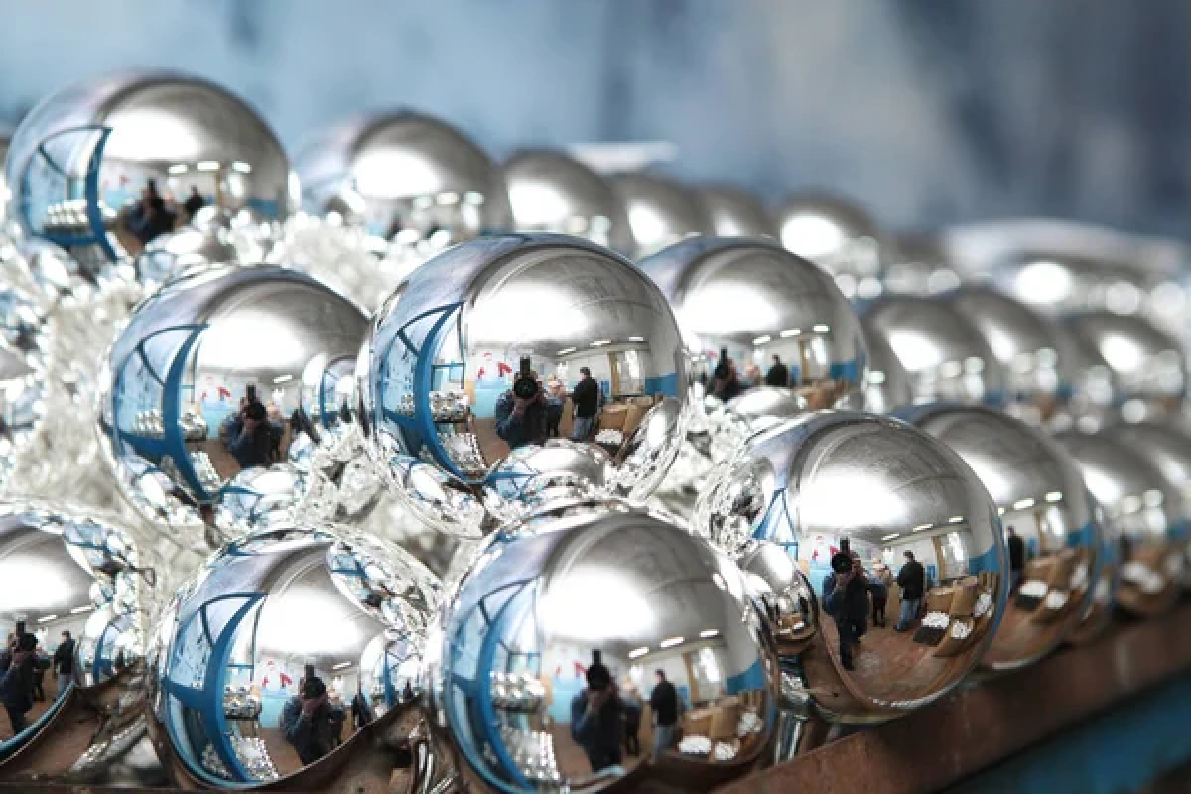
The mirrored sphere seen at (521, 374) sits 63.6 cm from the camera.
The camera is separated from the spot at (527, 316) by 63.7 cm.
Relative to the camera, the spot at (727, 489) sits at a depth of 69.4 cm.
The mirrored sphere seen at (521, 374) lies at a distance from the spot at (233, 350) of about 8.7 cm.
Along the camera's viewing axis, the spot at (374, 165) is 84.3 cm out.
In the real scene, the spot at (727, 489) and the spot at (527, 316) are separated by 8.9 cm, point to point.
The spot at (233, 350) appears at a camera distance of 67.7 cm.
